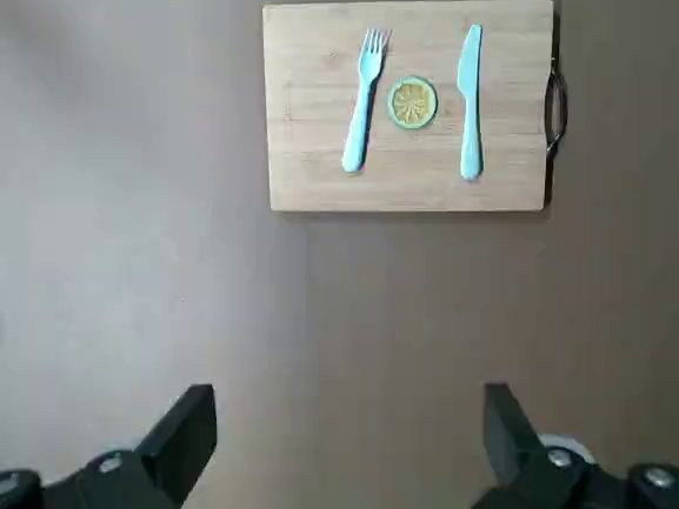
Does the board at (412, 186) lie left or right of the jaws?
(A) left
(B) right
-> (B) right
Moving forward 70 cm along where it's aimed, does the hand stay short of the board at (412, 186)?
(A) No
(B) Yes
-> (A) No
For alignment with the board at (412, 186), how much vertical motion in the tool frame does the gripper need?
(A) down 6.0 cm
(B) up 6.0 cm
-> (B) up 6.0 cm
